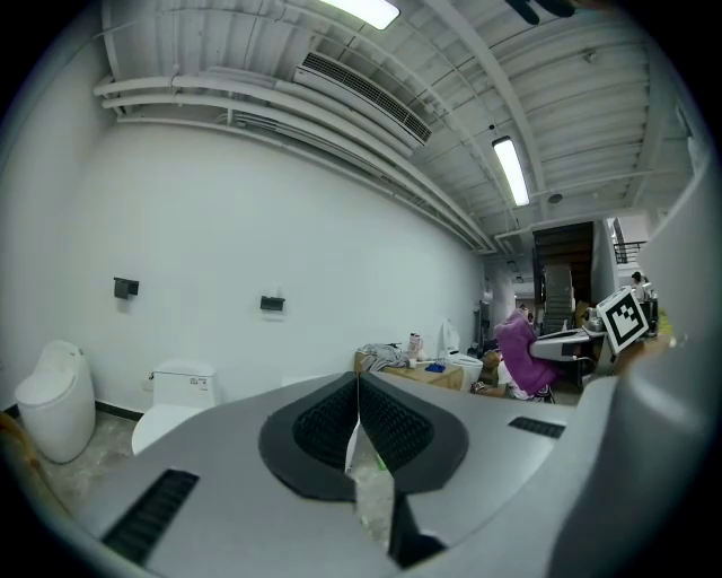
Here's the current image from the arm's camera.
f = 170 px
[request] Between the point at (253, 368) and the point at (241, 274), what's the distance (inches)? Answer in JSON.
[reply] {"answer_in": 27.4}
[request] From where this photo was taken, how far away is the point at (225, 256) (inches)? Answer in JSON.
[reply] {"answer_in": 40.0}
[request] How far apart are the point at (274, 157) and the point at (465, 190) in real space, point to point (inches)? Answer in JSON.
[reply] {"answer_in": 94.8}
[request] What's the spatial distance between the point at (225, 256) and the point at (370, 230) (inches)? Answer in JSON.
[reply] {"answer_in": 52.7}
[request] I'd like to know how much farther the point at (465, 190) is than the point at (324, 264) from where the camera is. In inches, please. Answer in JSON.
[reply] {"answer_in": 21.1}
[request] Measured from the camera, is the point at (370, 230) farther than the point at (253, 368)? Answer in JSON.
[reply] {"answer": true}
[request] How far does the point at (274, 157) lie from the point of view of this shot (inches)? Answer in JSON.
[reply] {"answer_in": 46.5}
